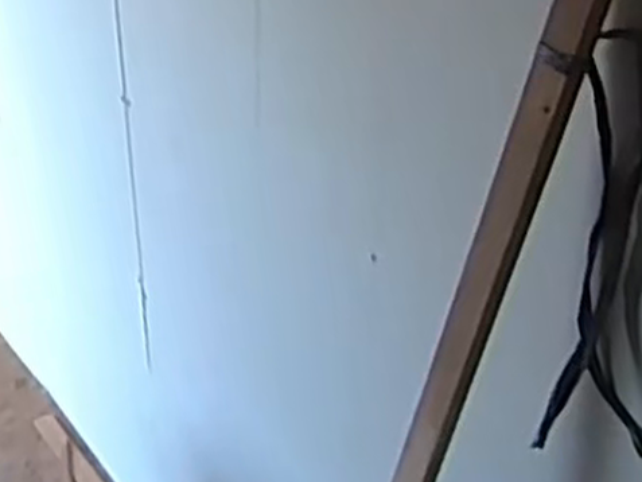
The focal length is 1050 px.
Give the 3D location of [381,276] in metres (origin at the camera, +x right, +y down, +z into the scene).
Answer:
(0.075, 0.044, 1.301)

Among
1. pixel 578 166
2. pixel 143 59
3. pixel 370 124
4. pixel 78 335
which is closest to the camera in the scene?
pixel 578 166

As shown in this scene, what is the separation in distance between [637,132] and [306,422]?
96.6 centimetres

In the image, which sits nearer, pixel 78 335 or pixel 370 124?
pixel 370 124

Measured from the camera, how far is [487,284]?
0.96 meters

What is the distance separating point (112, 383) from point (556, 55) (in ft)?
6.15

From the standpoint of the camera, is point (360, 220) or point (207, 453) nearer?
point (360, 220)

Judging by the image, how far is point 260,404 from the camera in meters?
1.83

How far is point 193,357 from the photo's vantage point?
78.91 inches

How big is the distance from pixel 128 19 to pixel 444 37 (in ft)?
2.12

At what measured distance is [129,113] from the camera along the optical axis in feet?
5.66

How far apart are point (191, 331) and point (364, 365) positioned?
0.60 meters

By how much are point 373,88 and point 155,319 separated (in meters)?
0.95

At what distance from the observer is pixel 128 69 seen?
5.490 feet

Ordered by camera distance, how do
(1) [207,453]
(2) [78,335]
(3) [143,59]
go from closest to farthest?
(3) [143,59], (1) [207,453], (2) [78,335]

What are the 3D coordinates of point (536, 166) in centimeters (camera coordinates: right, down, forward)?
(18.0, -6.2, 88.2)

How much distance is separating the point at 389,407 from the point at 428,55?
0.48 meters

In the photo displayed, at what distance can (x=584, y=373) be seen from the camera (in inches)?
40.32

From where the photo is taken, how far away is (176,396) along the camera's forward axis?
2.12 meters

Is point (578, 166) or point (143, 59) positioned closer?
point (578, 166)

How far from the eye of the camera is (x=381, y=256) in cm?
128.2

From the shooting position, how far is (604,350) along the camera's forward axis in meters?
1.00

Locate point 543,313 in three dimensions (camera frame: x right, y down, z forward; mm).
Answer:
(213, 69, 1014)
